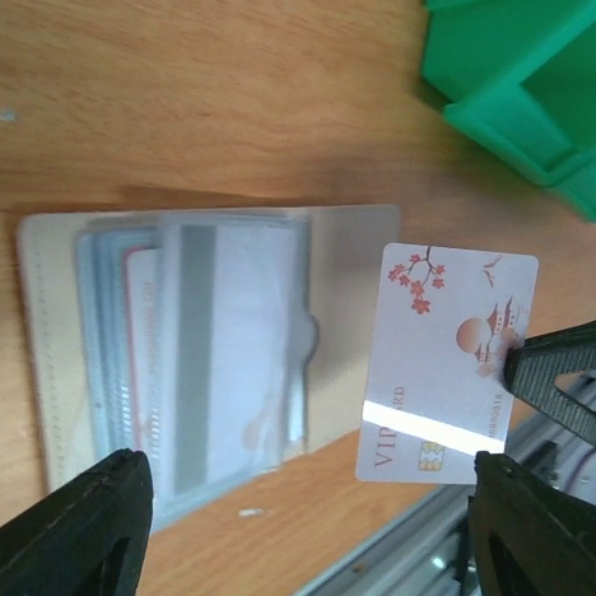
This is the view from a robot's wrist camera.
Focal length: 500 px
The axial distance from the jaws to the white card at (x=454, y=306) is 8 centimeters.
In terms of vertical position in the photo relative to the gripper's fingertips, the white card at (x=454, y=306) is further up.
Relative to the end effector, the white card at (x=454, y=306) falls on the right.
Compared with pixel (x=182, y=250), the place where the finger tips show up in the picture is lower.
